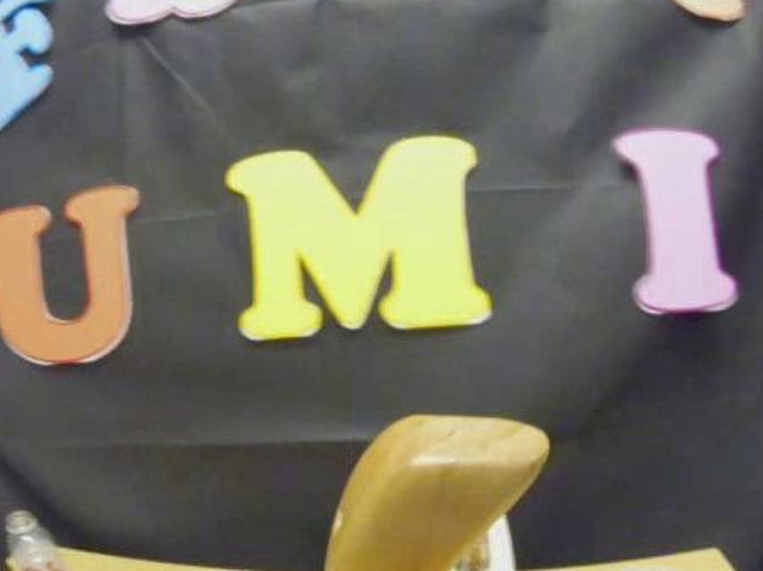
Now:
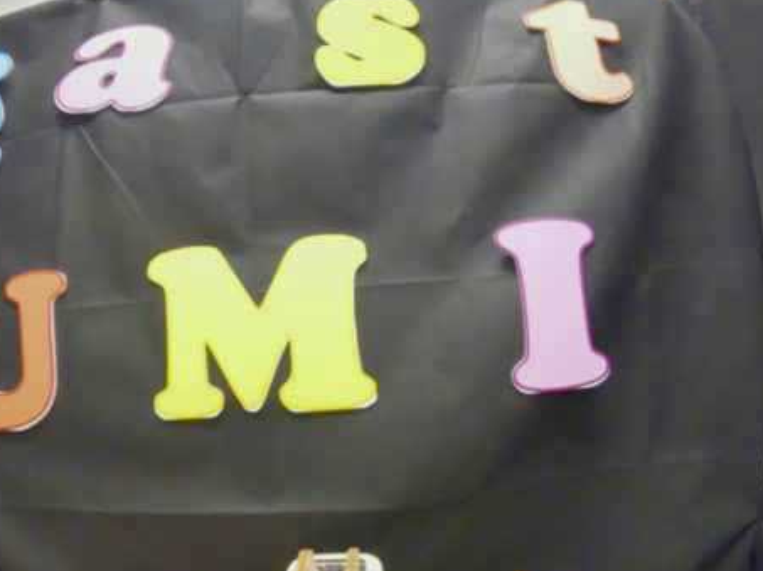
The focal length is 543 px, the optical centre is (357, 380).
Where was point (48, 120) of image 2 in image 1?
[101, 34]
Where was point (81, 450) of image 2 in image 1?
[158, 378]
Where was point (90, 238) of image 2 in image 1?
[159, 150]
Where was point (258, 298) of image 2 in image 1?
[355, 204]
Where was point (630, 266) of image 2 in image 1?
[754, 188]
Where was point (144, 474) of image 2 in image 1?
[229, 401]
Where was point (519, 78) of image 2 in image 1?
out of view
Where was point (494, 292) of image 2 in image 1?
[616, 202]
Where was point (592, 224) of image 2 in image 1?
[716, 139]
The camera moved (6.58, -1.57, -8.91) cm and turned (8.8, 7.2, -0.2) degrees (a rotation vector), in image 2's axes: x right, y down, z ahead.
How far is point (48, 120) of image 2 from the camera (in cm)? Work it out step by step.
Same point in image 1: (101, 34)
Lens distortion: too large to triangulate
Depth by eye ≈ 79.7 cm
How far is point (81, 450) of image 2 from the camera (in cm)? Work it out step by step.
Same point in image 1: (158, 378)
Lens distortion: too large to triangulate
Depth by eye ≈ 84.7 cm
